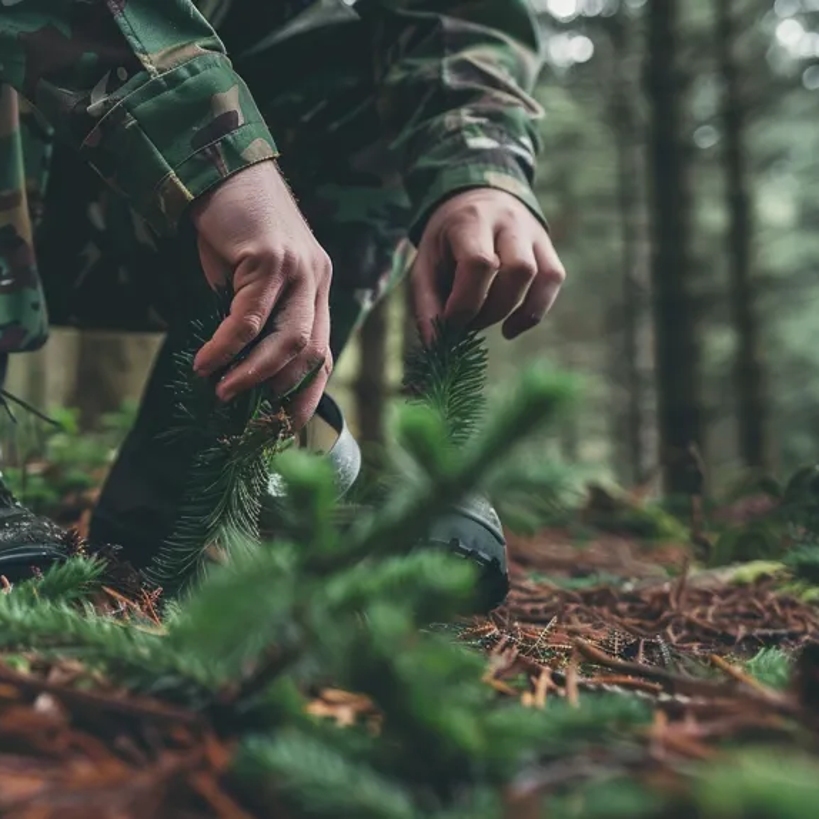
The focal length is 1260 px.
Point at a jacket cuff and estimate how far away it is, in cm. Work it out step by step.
Pixel: (179, 137)
Endpoints: (109, 183), (250, 93)
Apparent size = sqrt((250 - 109)^2 + (183 - 93)^2) = 167 px
Actual size ≈ 12.0 cm
Distance from the camera = focal length * actual size / apparent size = 1260 * 12.0 / 167 = 90.5 cm
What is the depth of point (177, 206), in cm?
90.2
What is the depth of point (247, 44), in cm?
132.2
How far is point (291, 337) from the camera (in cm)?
85.4
